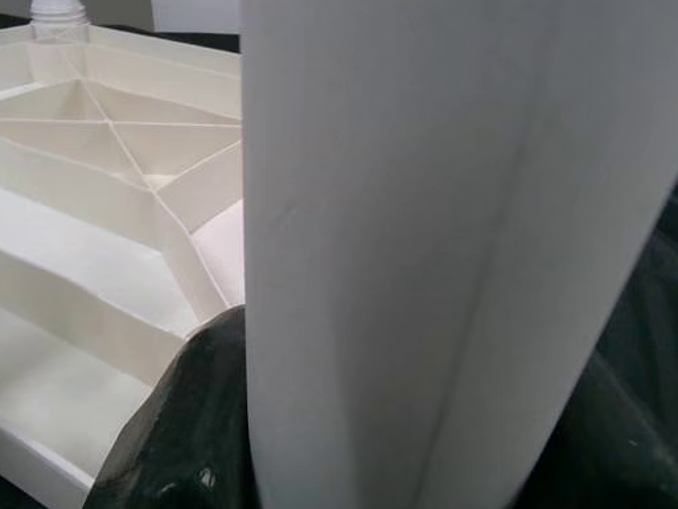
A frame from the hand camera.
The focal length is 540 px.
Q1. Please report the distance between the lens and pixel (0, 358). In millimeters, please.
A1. 176 mm or so.

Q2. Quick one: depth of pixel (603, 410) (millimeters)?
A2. Pixel (603, 410) sits about 57 mm away.

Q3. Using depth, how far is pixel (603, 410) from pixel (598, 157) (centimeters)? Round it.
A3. Roughly 3 cm in a straight line.

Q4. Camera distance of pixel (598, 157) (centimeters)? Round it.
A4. Maybe 5 cm.

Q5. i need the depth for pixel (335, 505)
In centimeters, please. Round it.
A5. It's 6 cm away.

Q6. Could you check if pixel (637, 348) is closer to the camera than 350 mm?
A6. yes

